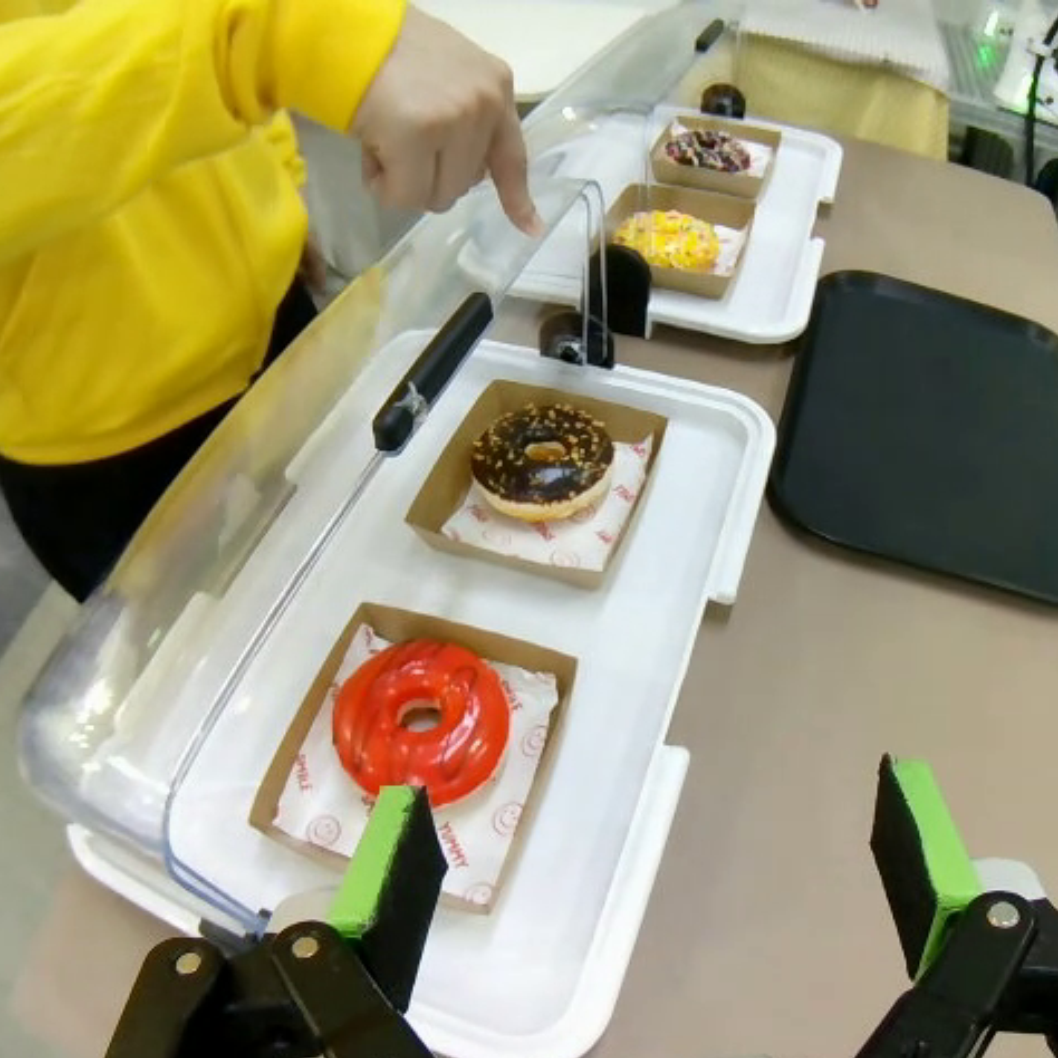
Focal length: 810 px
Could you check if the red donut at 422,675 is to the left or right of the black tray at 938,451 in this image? Left.
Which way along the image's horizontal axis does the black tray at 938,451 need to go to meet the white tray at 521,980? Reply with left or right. Left.
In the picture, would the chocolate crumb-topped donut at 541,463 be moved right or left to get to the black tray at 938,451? Right.
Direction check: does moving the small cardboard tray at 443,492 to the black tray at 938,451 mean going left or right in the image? Right.
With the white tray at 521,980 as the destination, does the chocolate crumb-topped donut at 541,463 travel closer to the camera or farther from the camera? Closer.
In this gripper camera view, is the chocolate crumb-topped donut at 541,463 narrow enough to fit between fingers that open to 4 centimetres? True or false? False.
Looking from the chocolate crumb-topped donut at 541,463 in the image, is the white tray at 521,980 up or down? Down.
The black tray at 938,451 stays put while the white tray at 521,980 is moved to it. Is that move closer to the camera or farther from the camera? Farther.
